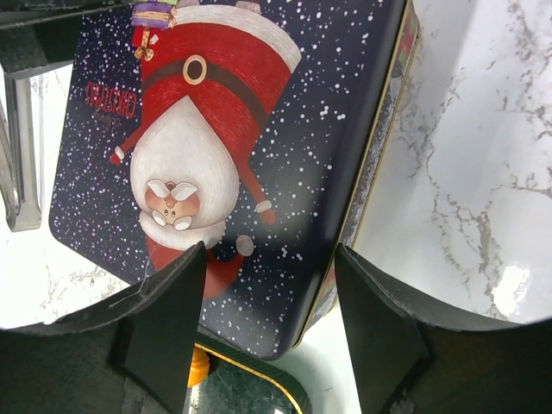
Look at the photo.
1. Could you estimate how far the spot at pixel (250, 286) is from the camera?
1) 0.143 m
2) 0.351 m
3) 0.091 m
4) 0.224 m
1
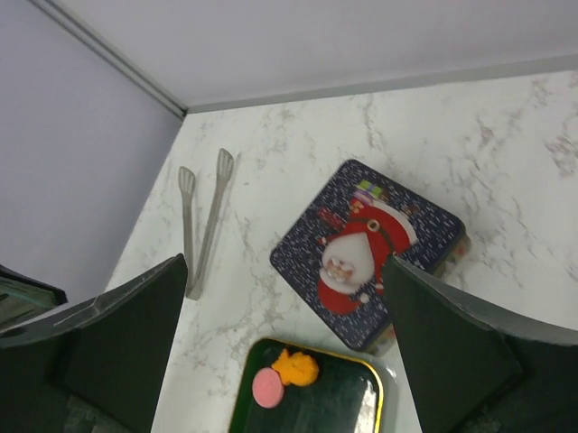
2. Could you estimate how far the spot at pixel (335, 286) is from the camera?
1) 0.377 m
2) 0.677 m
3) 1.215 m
1
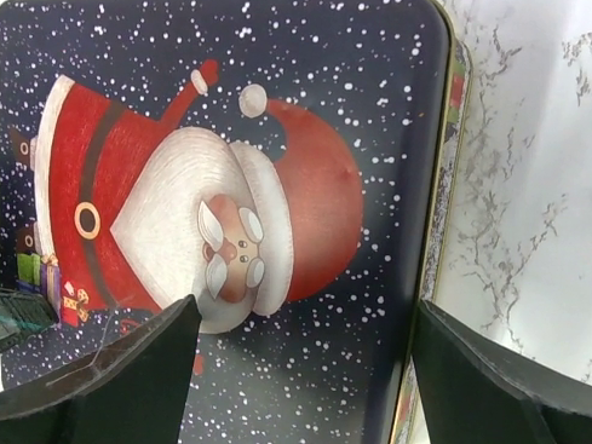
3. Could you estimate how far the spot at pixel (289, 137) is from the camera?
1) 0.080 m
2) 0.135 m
2
